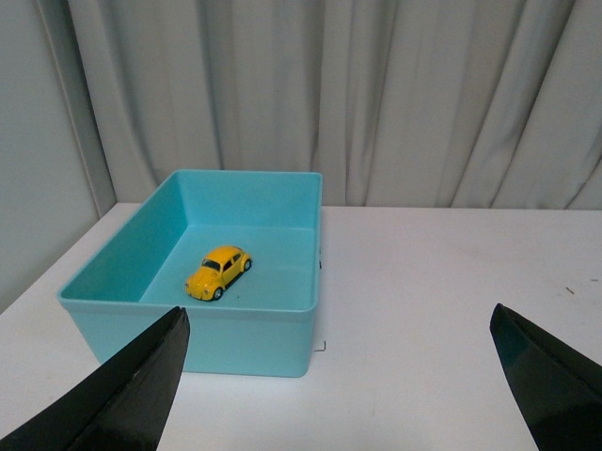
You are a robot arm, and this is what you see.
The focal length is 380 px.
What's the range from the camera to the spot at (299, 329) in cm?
32.7 centimetres.
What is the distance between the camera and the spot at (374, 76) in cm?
55.0 centimetres.
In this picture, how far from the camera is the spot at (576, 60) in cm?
52.1 centimetres.
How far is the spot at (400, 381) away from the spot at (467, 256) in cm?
30.1 centimetres.
